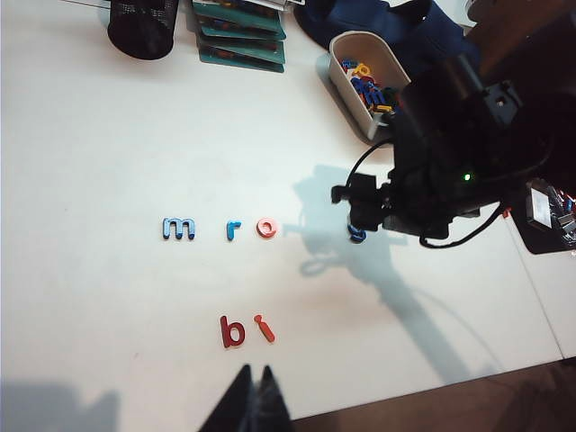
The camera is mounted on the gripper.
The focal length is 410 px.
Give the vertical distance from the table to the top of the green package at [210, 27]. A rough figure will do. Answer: about 32 mm
